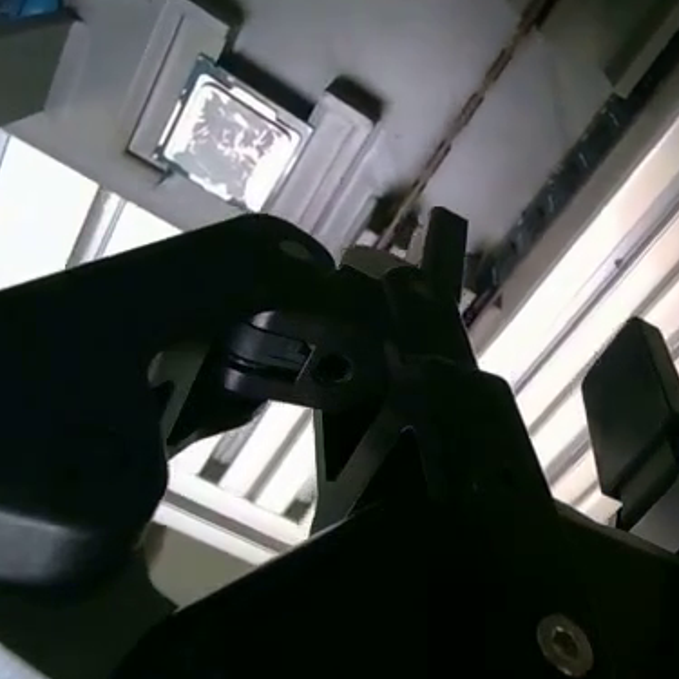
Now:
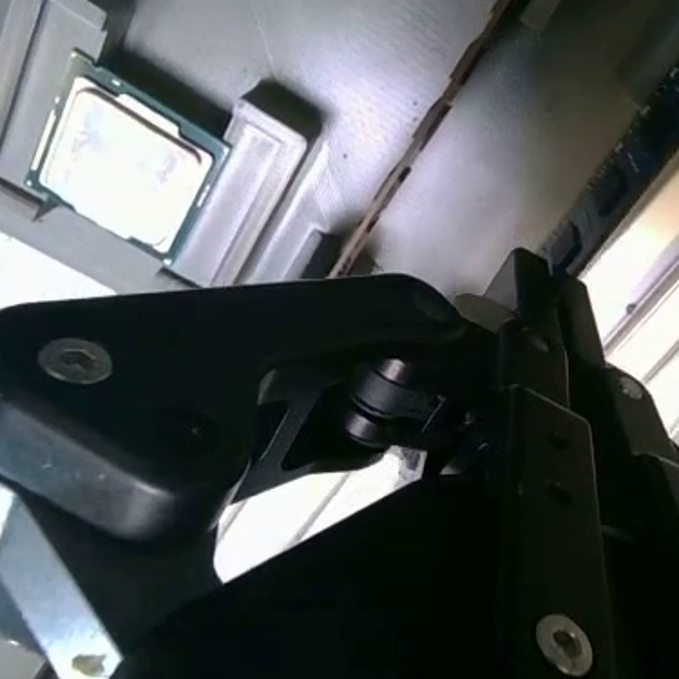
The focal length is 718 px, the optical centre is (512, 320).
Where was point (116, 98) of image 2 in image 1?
[229, 90]
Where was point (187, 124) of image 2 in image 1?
[281, 110]
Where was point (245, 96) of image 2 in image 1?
[328, 89]
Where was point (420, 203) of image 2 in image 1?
[456, 174]
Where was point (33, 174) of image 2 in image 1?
[159, 149]
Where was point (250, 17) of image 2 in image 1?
[333, 30]
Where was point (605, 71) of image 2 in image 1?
[599, 72]
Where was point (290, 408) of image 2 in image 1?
on the gripper
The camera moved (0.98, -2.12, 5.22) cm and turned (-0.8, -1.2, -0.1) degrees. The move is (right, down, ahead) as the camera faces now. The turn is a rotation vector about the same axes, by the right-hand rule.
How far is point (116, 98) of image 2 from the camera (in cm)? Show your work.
In image 1: (229, 90)
Lens distortion: small
Without the rotation = (229, 90) rotated by (0.8, 1.2, 0.1) degrees = (245, 80)
Disparity in x = 245 - 116 = 129 px
Pixels from centre = 245 - 512 = -267 px
Depth = (focal length * move right - pixels from centre * move ahead) / disparity = (718 * 0.98 - (-267) * 5.22) / 129 = (703.64 - (-1393.74)) / 129 = 2097.38 / 129 = 16.3 cm
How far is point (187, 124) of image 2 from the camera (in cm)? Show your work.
In image 1: (281, 110)
Lens distortion: small
Without the rotation = (281, 110) rotated by (0.8, 1.2, 0.1) degrees = (297, 100)
Disparity in x = 297 - 187 = 110 px
Pixels from centre = 297 - 512 = -215 px
Depth = (focal length * move right - pixels from centre * move ahead) / disparity = (718 * 0.98 - (-215) * 5.22) / 110 = (703.64 - (-1122.3)) / 110 = 1825.94 / 110 = 16.6 cm
